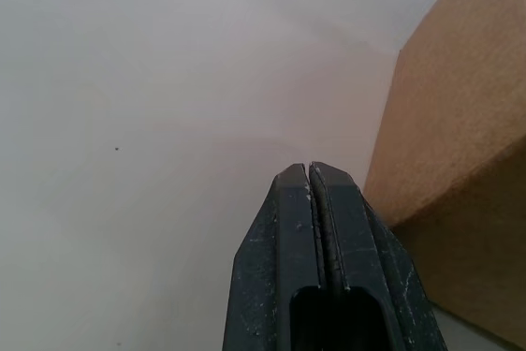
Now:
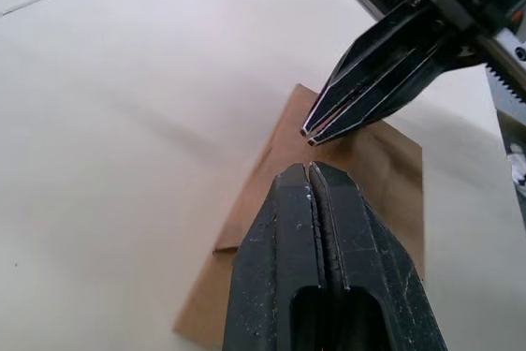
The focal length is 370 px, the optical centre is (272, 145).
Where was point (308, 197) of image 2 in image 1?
on the gripper
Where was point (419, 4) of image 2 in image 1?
out of view
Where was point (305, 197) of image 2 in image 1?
on the gripper
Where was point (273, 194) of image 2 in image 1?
on the gripper
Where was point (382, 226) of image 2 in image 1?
on the gripper
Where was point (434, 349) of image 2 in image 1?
on the gripper
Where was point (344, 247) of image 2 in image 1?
on the gripper
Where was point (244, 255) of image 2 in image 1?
on the gripper
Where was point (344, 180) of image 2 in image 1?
on the gripper
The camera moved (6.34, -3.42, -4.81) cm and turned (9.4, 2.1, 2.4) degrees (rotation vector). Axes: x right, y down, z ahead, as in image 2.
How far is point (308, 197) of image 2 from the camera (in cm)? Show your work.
Same point in image 1: it moves with the camera, so can't triangulate
Estimated depth ≈ 7.5 cm
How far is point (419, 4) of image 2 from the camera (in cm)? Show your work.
Same point in image 1: out of view, so can't triangulate
Estimated depth ≈ 14.1 cm
